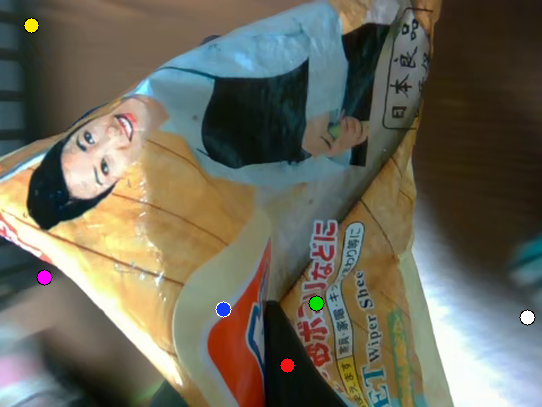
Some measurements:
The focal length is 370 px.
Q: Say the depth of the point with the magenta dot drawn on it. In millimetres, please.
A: 392mm.
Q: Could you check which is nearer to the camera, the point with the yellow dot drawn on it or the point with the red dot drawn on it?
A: The point with the red dot drawn on it.
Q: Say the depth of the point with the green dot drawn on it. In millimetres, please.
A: 108mm.
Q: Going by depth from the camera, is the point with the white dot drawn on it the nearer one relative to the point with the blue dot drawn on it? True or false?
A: False.
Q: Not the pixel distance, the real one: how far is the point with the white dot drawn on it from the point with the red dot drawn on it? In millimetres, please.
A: 146mm.
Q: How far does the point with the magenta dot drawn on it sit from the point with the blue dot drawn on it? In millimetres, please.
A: 413mm.
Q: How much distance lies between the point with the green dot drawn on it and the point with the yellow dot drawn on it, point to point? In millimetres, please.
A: 359mm.
